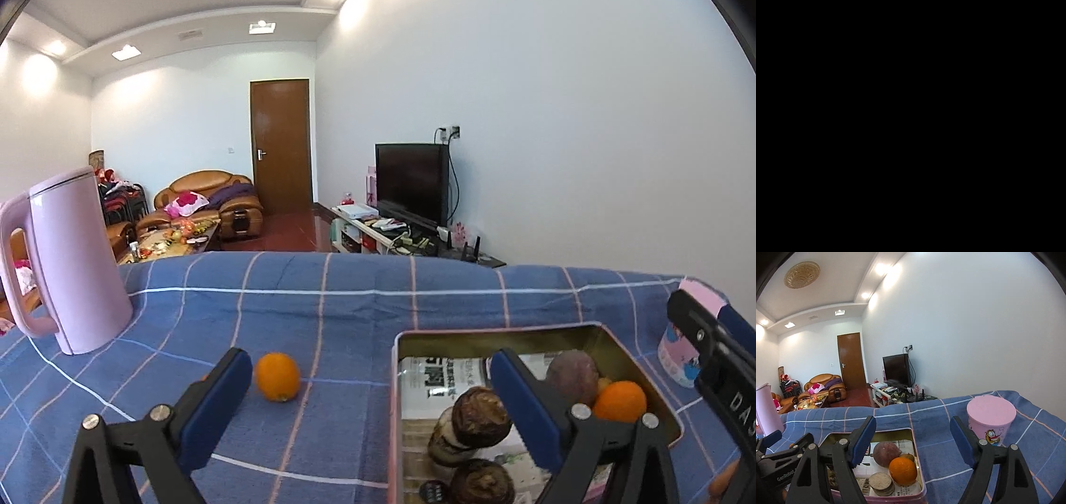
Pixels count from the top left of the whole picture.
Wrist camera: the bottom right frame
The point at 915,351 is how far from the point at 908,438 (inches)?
About 55.3 inches, straight-line.
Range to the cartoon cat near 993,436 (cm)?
I'd say 15.4 centimeters.
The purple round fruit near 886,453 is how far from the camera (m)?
Around 0.170 meters.
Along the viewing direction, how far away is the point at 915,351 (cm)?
That's 152.6 centimeters.
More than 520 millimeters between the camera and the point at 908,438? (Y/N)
N
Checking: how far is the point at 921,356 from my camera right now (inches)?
Somewhere near 57.1 inches.
